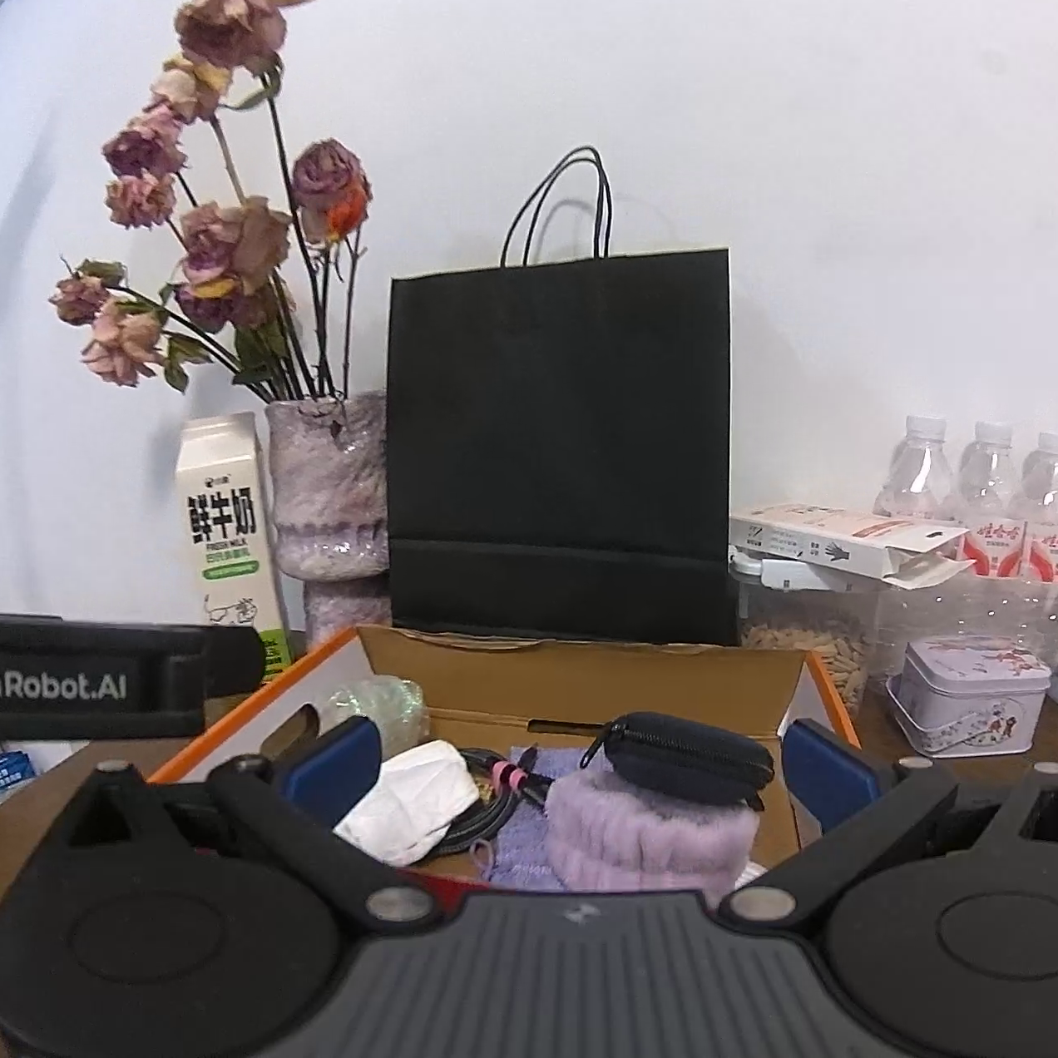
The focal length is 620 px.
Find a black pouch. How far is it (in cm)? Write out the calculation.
Location: (672, 755)
Edge pixels: (599, 733), (767, 783)
Size in the image = sqrt((767 - 599)**2 + (783 - 733)**2) = 175 px
Actual size ~ 7.1 cm
Distance from the camera = focal length * actual size / size in the image = 620 * 7.1 / 175 = 25.2 cm
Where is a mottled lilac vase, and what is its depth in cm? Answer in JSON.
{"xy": [325, 447], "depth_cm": 44.2}
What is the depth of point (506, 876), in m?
0.280
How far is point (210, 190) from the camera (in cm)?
52.4
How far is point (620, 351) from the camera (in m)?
0.379
